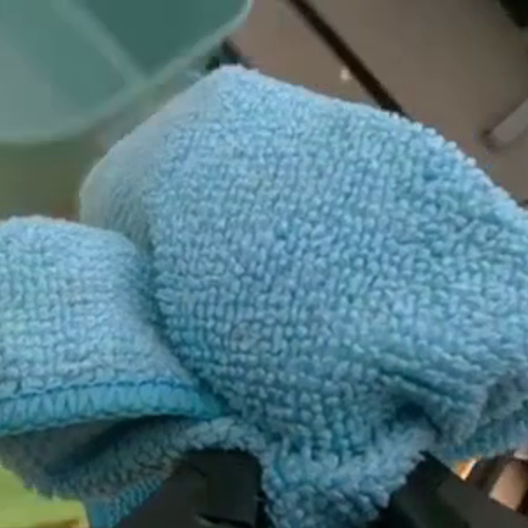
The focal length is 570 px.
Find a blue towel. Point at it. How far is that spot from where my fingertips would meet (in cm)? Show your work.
Where the fingertips would meet: pixel (306, 415), depth ≈ 10.9 cm
Blue towel: pixel (311, 307), depth ≈ 8.2 cm
Forward = object depth - fingertip depth = 8.2 - 10.9 = -2.7 cm
Right of the fingertips ≈ -0.2 cm
Down from the fingertips ≈ -2.0 cm
Distance = √(forward² + right² + down²) = √((-2.7)² + (-0.2)² + (-2.0)²) = 3.4 cm
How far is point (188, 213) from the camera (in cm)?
9.2
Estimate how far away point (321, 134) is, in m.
0.09
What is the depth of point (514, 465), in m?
0.34
